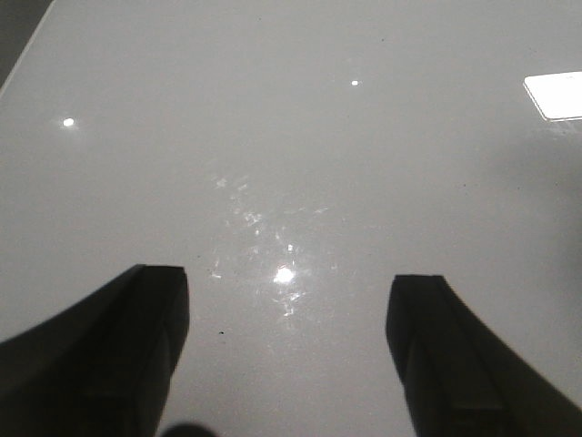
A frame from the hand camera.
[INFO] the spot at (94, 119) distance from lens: 19.7 in.
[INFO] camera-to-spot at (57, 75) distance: 22.3 in.
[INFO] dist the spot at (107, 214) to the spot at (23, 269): 3.1 in.
